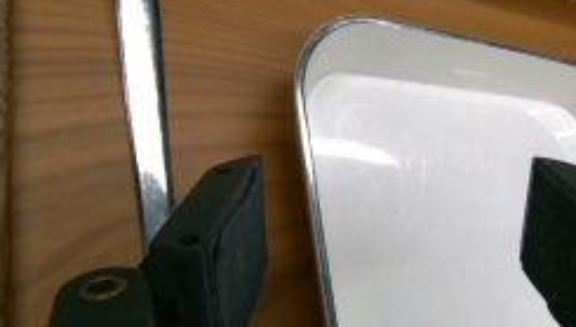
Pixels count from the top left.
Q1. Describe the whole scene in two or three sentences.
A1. A white tray with rounded corners and a shiny rim sits on a brown wood-grain surface. To its left is a long, shiny metal piece that looks like a handle. The dark jaws of a gripper show at the bottom and right of the view.

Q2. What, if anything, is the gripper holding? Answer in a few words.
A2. Nothing between its jaws.

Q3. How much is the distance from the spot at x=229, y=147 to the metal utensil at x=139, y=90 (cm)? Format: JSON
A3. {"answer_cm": 2.5}

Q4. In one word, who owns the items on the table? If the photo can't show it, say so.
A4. Unknown

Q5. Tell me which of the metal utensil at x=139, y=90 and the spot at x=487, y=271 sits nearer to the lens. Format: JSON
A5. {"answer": "metal utensil at x=139, y=90"}

